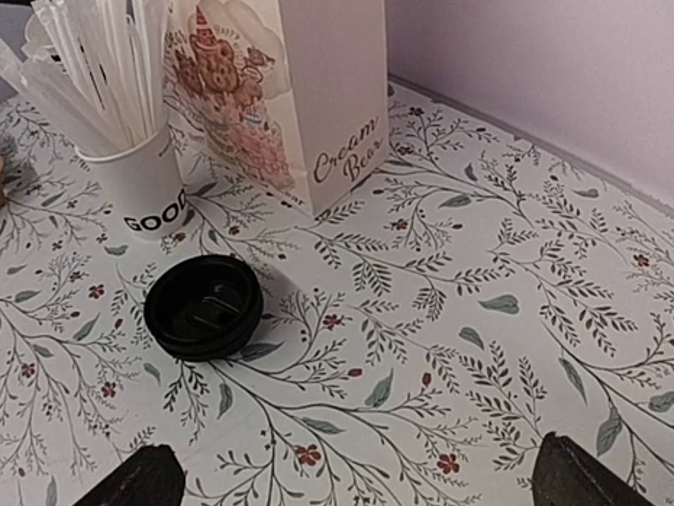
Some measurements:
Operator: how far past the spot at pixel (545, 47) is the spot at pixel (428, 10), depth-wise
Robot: 82 millimeters.
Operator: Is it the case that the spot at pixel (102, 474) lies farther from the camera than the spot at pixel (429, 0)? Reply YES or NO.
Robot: NO.
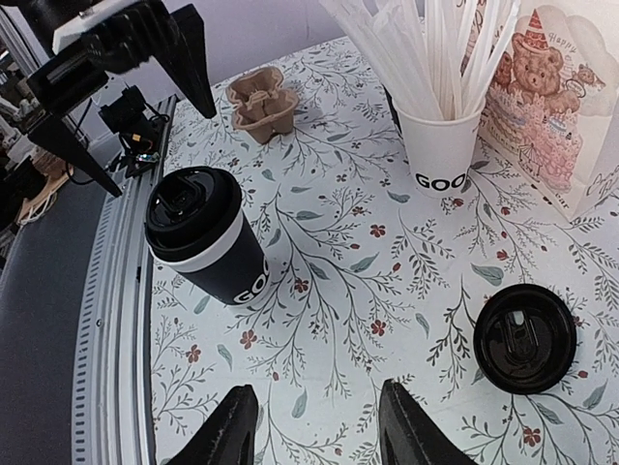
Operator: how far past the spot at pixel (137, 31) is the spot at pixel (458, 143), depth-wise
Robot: 165 millimeters.
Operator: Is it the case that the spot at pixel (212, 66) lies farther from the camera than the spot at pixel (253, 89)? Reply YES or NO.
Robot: YES.
